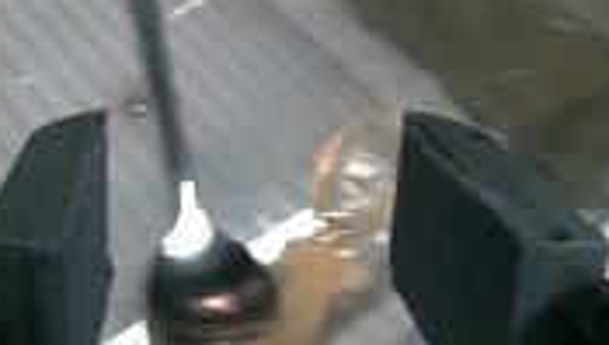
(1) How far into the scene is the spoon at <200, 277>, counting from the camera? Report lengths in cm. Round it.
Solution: Looks like 21 cm.
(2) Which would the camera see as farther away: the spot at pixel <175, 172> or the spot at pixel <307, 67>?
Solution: The spot at pixel <307, 67> is farther.
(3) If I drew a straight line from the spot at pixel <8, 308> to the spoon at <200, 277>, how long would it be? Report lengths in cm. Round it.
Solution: roughly 14 cm
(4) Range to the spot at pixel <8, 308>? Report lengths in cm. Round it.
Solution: Roughly 7 cm.
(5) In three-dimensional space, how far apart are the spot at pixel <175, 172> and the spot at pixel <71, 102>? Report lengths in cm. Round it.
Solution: I get 5 cm.
